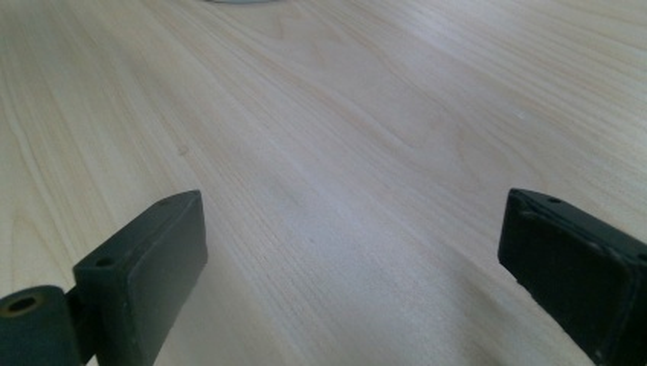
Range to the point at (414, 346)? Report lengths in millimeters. 108
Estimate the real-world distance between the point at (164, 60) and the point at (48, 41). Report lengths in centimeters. 10.5
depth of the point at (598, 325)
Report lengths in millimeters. 66
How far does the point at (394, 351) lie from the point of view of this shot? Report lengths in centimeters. 10.8
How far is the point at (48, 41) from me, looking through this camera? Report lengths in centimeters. 23.7
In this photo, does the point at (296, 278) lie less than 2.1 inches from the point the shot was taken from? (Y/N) N
